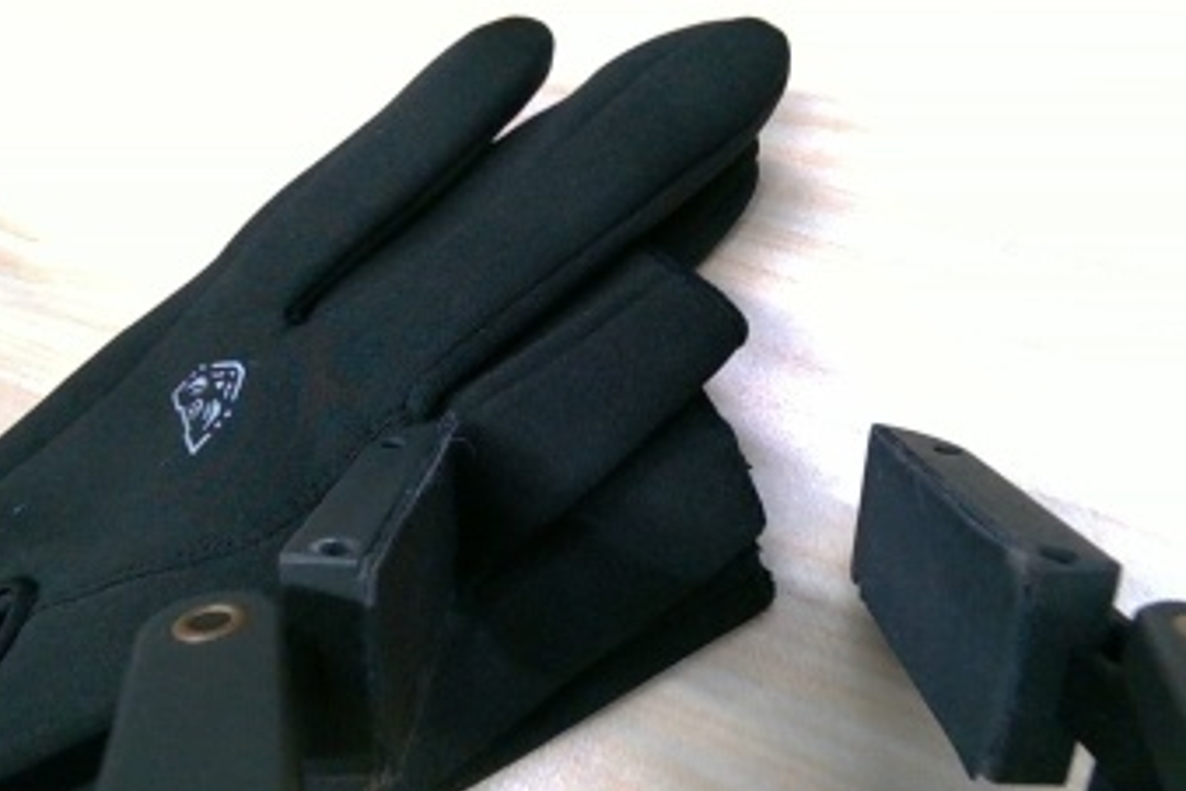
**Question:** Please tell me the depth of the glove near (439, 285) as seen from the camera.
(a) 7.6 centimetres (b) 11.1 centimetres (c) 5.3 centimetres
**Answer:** b

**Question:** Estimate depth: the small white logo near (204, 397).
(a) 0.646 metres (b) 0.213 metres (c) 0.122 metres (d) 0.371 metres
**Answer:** c

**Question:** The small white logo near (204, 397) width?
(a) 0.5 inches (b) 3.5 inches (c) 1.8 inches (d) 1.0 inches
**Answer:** a

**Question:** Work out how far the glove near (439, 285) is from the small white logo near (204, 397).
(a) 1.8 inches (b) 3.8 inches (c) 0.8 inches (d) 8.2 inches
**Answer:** a

